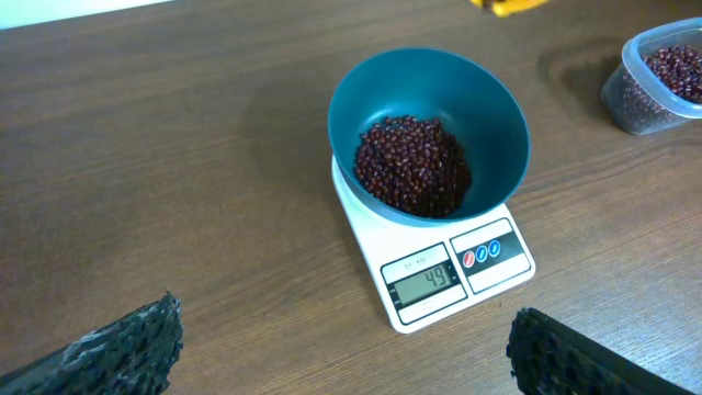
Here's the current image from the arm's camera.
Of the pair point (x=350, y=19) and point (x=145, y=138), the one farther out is point (x=350, y=19).
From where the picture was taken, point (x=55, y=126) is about 15 inches away.
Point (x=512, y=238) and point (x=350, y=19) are 14 inches apart.
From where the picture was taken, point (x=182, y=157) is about 15 inches away.
